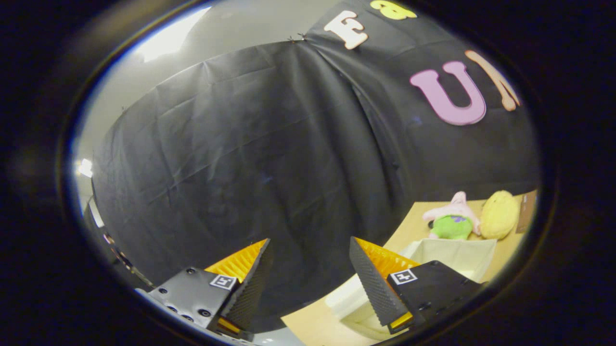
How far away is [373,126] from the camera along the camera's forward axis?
74.5cm

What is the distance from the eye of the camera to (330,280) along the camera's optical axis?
707 mm

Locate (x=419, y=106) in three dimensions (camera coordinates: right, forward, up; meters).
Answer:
(0.487, 0.517, 0.378)

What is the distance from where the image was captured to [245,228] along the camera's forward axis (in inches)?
22.88

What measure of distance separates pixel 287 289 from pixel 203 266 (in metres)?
0.447

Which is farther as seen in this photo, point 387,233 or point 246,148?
point 387,233

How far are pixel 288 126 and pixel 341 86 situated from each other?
398 millimetres

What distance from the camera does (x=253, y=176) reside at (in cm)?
60.7

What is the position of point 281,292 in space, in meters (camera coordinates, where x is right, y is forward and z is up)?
(-0.161, 0.615, -0.690)

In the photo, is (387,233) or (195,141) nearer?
(195,141)

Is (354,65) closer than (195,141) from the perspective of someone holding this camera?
No

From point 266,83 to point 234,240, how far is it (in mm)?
853

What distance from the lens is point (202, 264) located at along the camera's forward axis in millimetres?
495

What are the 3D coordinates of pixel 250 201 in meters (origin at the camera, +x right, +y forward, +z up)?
(-0.250, 0.596, -0.104)

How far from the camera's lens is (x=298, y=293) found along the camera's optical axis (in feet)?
2.114

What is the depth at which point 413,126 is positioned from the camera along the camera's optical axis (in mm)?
596

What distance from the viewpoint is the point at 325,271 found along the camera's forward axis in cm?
69.5

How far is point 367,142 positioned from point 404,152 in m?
0.201

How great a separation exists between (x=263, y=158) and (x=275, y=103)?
0.314 metres

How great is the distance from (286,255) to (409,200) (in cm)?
73.6

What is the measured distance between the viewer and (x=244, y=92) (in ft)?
1.972
